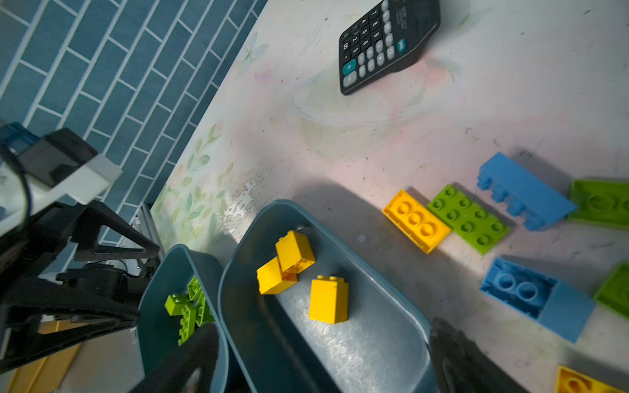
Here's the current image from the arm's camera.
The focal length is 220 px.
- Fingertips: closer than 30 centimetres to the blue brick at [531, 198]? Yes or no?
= Yes.
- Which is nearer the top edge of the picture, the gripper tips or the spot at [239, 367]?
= The gripper tips.
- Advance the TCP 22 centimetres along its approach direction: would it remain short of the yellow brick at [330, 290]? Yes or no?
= No.
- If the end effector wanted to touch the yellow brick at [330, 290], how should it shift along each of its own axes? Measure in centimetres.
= right 1.5, down 9.5, forward 11.2
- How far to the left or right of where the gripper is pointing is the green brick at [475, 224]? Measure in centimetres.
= right 14.7
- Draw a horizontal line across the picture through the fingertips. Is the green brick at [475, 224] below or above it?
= Above.
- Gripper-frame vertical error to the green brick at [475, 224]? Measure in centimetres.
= down 2.0
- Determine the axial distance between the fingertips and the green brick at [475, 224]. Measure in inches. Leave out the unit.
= 4.5
